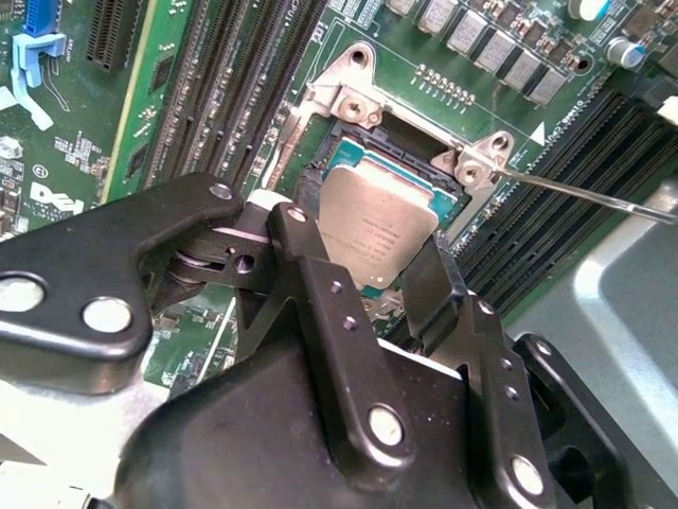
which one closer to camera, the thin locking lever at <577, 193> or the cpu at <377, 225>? the thin locking lever
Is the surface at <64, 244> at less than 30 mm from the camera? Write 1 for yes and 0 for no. 0
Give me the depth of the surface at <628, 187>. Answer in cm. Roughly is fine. ~15 cm
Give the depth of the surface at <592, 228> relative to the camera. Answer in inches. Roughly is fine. ~6 in
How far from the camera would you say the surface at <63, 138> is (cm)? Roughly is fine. ~14 cm
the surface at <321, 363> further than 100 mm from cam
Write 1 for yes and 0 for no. 0
